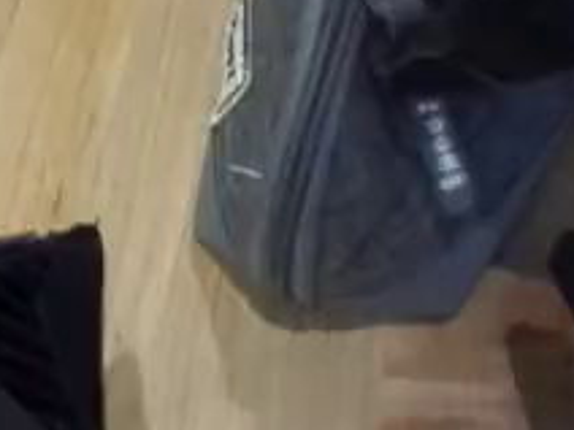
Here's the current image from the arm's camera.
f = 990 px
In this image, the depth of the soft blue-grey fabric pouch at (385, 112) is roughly 228 millimetres.
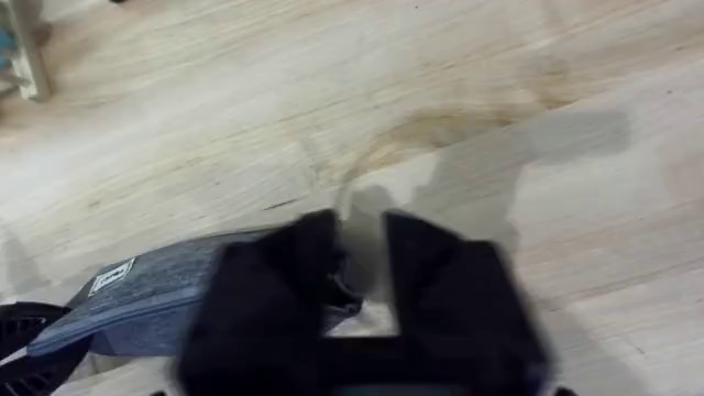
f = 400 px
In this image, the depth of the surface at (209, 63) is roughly 343 millimetres.
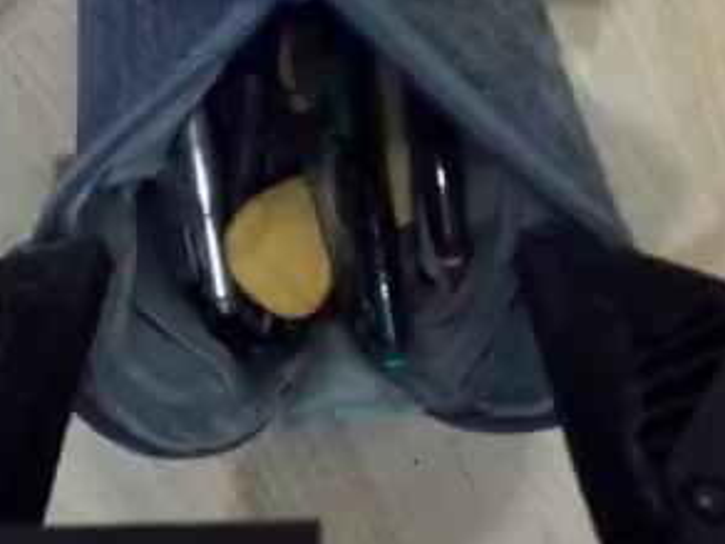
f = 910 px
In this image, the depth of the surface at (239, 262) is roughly 254 millimetres.
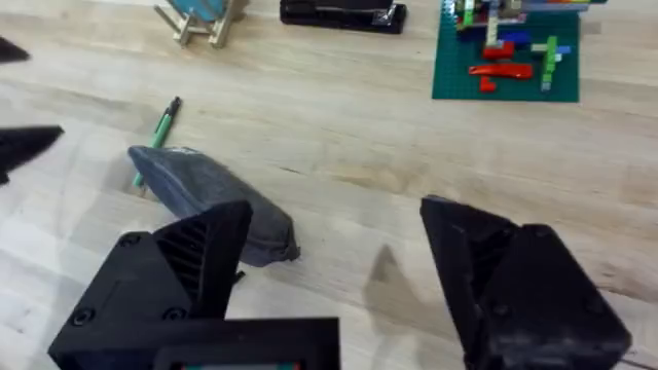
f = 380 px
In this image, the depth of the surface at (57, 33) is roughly 703 millimetres.
